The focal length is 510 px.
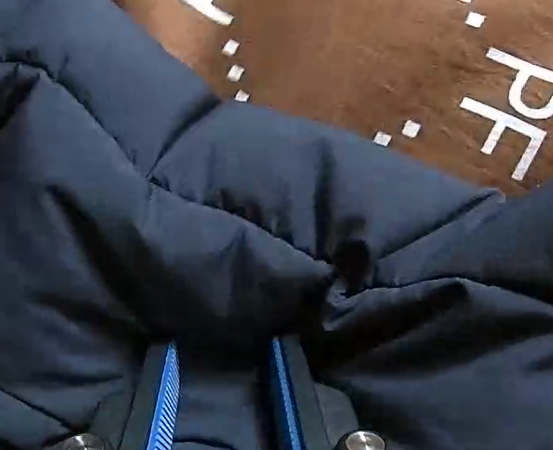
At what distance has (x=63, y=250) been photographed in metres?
0.105

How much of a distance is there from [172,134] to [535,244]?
0.081 m

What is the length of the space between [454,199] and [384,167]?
17 mm

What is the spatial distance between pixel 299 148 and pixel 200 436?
0.066 meters

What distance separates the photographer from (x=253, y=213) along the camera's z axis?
4.07 inches

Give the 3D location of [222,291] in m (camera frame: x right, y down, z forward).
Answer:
(-0.011, 0.014, 0.107)

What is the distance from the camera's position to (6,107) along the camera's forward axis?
0.348 feet

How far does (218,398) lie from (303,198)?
4.8 cm

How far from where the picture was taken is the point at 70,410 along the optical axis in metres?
0.106

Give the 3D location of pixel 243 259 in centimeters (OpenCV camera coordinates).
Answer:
(-0.7, 0.7, 10.4)

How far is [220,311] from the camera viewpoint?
0.109 meters

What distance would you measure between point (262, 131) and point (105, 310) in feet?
0.175

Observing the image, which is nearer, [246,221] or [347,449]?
[347,449]

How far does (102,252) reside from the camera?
10.5 cm

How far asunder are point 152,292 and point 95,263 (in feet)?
0.048

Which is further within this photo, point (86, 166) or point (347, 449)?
point (86, 166)

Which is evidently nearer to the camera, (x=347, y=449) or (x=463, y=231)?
(x=347, y=449)

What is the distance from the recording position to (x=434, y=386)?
9.7 centimetres

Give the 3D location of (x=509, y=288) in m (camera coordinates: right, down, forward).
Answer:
(0.049, 0.013, 0.097)

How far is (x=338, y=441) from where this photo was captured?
8.3 centimetres

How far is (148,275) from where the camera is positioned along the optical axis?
0.105 m
